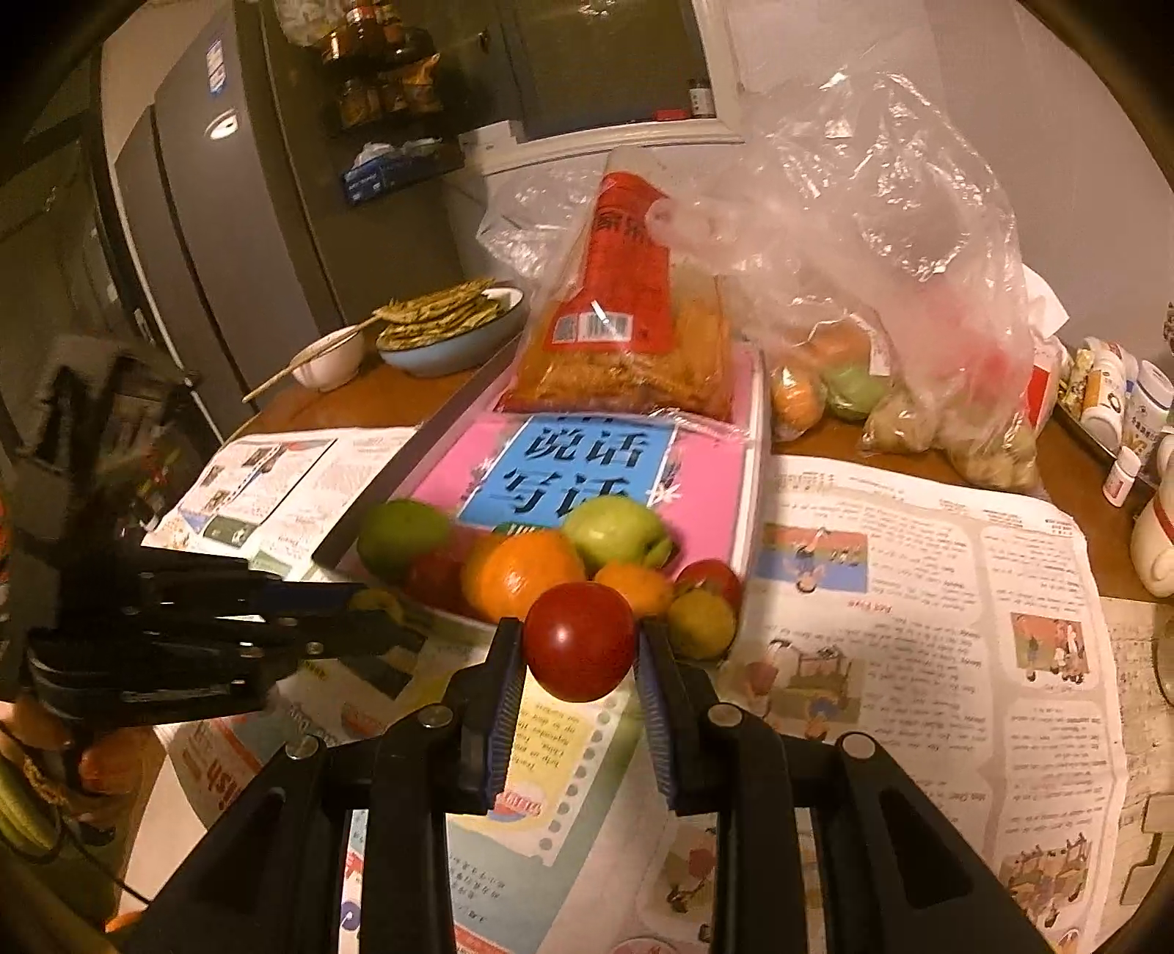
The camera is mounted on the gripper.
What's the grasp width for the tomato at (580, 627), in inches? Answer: 1.1 in
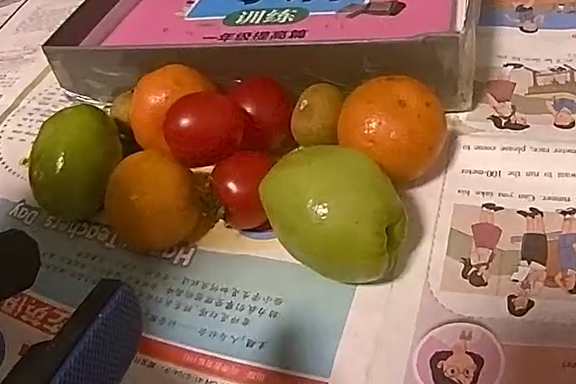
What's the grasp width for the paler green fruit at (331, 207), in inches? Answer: 2.0 in
